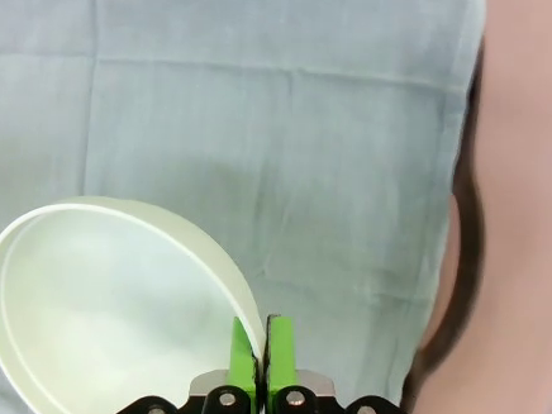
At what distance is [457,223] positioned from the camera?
21.6 cm

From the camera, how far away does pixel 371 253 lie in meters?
0.236

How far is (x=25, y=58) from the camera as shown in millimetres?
236

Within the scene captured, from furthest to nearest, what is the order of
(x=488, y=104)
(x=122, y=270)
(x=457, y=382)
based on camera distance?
(x=457, y=382)
(x=488, y=104)
(x=122, y=270)

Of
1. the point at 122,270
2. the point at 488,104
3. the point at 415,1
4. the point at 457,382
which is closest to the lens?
the point at 122,270

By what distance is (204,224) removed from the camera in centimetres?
24.1

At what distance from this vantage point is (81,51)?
0.233 m

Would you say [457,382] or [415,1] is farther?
[457,382]

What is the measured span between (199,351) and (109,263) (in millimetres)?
46

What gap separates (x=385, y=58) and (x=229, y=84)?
0.260ft

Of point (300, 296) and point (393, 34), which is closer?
point (393, 34)

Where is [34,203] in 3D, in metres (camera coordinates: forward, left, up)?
(0.252, 0.145, 0.003)

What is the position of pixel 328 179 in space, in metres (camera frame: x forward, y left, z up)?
(0.232, -0.027, 0.014)

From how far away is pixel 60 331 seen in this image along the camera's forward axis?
164 millimetres

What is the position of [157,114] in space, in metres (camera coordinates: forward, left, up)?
(0.236, 0.062, 0.049)

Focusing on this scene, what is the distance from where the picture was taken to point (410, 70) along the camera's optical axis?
8.26 inches

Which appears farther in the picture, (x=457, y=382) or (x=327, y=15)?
(x=457, y=382)

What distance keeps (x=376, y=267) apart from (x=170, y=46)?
0.159 m

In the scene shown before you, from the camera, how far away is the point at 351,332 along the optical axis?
0.242m

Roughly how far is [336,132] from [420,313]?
103 mm

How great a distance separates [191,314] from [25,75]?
7.27 inches

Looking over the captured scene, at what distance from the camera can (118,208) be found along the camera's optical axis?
4.88 inches

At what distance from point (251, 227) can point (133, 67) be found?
0.351 feet
